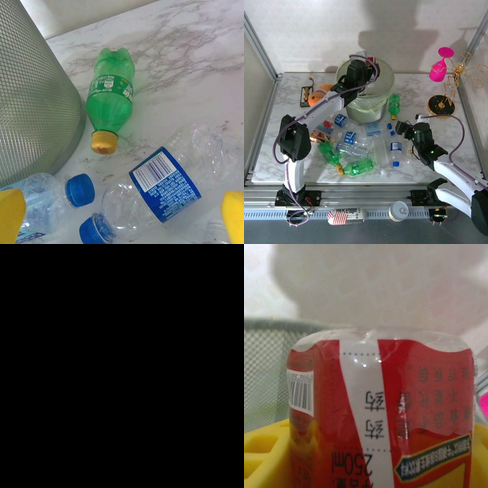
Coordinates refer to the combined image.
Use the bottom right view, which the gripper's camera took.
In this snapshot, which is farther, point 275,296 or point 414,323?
point 414,323

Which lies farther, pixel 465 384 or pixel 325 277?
pixel 325 277

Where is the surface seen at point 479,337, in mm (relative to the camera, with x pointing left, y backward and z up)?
(-285, -479, 70)

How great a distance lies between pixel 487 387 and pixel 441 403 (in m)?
0.706

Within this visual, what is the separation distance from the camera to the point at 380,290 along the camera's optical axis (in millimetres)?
325

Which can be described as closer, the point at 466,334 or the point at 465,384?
the point at 465,384

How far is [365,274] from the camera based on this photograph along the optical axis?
0.977 feet

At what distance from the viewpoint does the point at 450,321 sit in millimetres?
411

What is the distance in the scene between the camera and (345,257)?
274 millimetres

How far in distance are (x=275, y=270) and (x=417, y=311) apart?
243 millimetres

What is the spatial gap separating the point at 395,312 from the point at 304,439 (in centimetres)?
33.5

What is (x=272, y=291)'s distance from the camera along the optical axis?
29.5cm

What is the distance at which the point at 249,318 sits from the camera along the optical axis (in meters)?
0.123

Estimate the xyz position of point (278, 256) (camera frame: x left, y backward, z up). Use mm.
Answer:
(112, -260, 141)

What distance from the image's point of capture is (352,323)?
36.9 centimetres

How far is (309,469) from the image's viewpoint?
0.185 feet

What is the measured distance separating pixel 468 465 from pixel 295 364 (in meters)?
0.064

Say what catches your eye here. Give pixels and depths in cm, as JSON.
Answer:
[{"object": "red-labelled bottle", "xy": [382, 417], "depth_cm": 5.2}]
